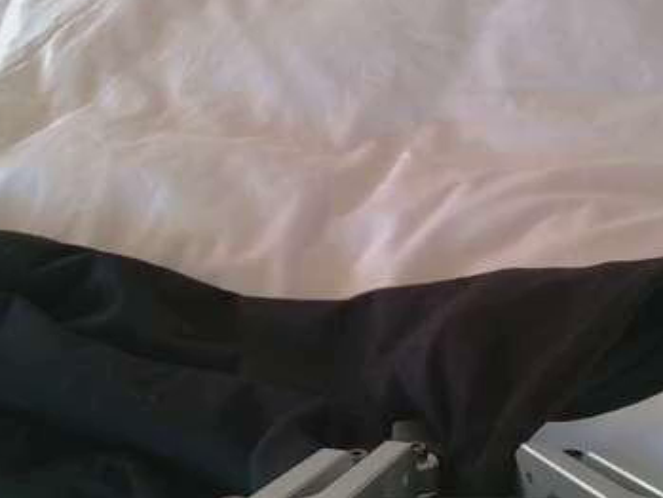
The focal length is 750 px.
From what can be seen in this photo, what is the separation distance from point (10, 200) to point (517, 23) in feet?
1.32

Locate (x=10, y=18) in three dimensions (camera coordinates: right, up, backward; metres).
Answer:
(-0.331, 0.241, -0.819)

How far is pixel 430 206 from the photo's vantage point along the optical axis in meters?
0.44

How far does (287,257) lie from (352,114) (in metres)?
0.16

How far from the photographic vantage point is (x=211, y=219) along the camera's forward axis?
18.81 inches

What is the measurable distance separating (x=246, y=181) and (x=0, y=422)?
0.696 feet

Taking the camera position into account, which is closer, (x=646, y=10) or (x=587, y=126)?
(x=587, y=126)

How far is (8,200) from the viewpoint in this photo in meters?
0.53

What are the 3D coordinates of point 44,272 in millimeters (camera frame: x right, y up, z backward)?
(-148, -13, -406)

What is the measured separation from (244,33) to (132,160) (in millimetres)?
203

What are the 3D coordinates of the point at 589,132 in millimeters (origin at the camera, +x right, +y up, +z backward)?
(172, 78, -481)

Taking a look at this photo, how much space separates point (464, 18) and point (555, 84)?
0.12m

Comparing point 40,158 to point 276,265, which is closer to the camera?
point 276,265

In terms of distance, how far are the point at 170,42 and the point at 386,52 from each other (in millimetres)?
210

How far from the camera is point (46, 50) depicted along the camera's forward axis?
28.32 inches

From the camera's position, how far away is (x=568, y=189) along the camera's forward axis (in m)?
0.43

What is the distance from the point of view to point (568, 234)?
391mm

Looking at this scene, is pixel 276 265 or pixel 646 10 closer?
pixel 276 265

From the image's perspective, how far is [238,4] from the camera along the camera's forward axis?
2.379ft

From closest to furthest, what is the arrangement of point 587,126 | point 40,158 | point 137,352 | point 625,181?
point 137,352 → point 625,181 → point 587,126 → point 40,158

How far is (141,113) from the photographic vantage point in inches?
24.07

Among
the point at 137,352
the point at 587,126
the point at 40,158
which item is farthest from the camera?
the point at 40,158

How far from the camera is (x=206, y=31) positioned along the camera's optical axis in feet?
2.28
